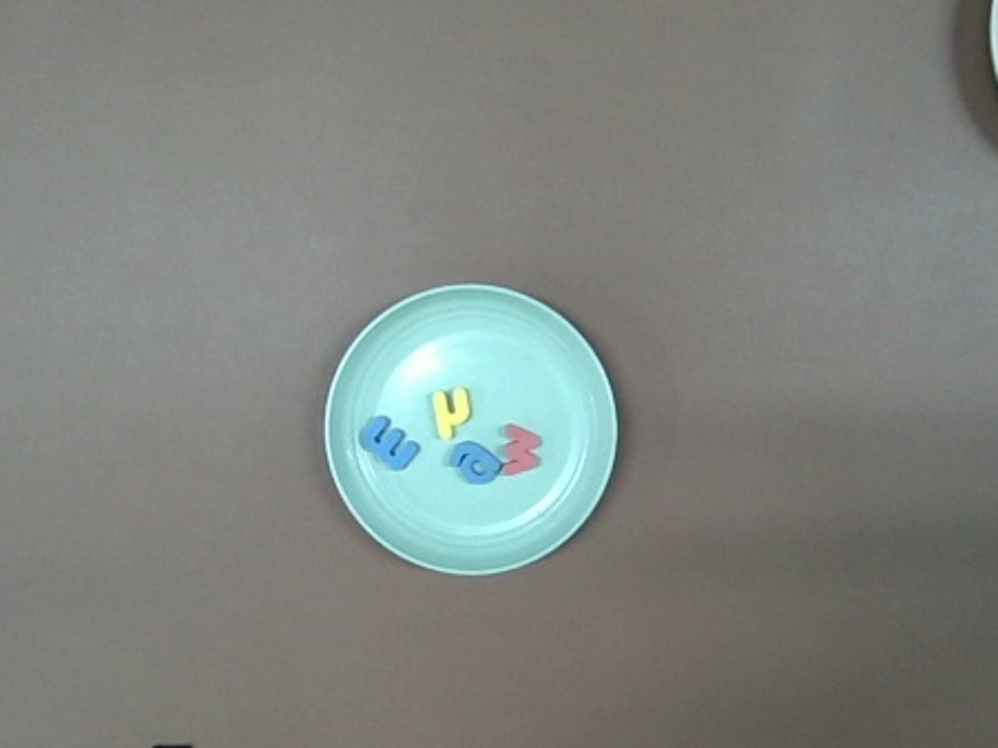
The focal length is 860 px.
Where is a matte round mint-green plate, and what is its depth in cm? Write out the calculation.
Position in the image: (481, 496)
Opposite edges: (326, 430), (616, 430)
Size in pixels = 616 - 326 = 290 px
True size ≈ 20.0 cm
Distance = focal length * true size / size in pixels = 860 * 20.0 / 290 = 59.3 cm
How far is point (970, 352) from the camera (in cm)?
60.3
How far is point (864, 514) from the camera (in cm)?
62.1
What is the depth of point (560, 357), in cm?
59.6
